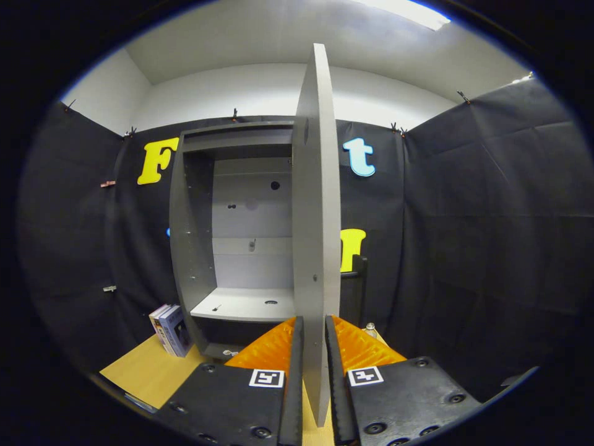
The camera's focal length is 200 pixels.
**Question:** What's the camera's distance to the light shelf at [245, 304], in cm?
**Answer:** Approximately 22.6 centimeters.

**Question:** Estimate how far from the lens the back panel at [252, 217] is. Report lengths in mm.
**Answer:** About 292 millimeters from the camera.

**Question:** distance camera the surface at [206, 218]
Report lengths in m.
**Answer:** Close to 0.274 meters.

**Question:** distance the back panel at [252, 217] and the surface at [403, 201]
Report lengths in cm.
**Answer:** Somewhere around 31.3 centimeters.

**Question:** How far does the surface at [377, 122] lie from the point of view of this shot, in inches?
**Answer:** The depth is 16.5 inches.

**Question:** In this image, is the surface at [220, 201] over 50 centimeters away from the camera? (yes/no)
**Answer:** no

